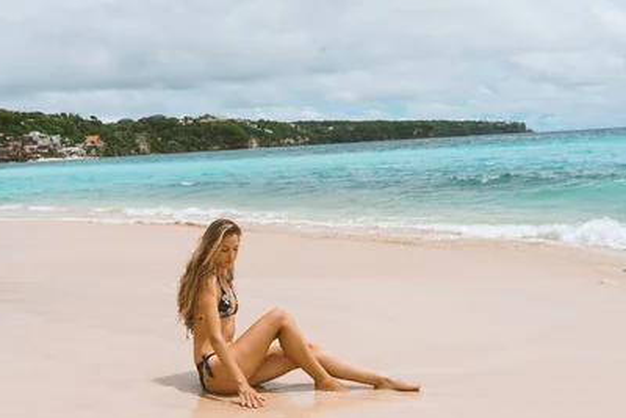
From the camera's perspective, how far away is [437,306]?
7.71 metres

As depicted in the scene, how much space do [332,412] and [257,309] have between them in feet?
11.7

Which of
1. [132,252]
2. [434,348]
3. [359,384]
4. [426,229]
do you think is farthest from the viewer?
[426,229]

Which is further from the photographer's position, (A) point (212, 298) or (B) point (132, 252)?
(B) point (132, 252)

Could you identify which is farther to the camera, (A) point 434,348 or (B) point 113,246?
(B) point 113,246

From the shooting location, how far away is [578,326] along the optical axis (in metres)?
6.81

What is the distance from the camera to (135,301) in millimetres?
7965

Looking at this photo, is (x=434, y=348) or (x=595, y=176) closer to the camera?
(x=434, y=348)

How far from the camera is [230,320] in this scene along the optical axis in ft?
16.9

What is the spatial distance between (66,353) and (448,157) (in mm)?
50503

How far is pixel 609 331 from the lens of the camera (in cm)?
660

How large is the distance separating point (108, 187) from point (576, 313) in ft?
113

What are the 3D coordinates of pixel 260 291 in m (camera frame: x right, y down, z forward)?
(-0.61, 0.97, 8.74)

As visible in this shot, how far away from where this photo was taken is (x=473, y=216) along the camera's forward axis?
56.6 ft

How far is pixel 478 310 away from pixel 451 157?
157 feet

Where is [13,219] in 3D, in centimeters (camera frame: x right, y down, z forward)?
(-837, 31, 2076)

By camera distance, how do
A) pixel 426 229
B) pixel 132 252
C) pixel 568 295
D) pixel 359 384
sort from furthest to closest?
pixel 426 229, pixel 132 252, pixel 568 295, pixel 359 384

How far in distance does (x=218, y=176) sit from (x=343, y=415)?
43.0 meters

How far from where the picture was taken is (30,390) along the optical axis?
4.58m

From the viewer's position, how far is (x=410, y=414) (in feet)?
14.1

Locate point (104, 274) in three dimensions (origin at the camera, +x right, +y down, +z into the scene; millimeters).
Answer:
(-2762, 869, 9851)

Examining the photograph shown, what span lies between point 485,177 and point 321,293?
20.5 metres

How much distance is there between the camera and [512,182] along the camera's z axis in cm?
2556
